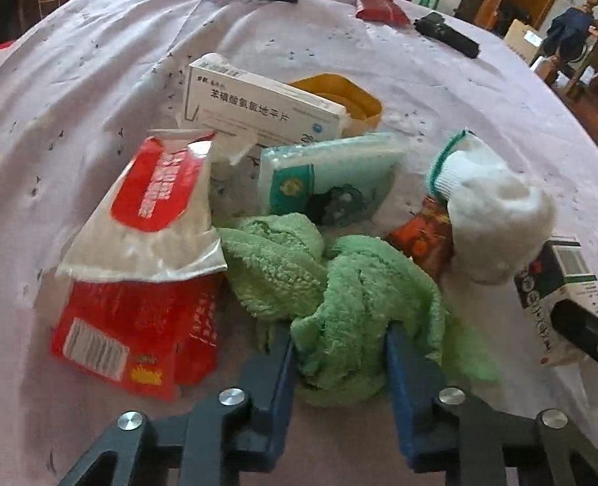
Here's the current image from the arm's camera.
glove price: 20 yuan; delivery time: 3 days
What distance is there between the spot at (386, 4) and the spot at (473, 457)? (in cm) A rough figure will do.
62
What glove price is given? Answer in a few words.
20 yuan
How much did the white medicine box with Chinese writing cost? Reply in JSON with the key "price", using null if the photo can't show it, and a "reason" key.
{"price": null, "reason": "The photo doesn't show what the box cost."}
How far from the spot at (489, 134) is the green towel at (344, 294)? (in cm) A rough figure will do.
29
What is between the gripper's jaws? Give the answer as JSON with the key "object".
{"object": "green cloth"}
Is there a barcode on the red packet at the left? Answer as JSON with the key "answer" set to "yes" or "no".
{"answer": "yes"}
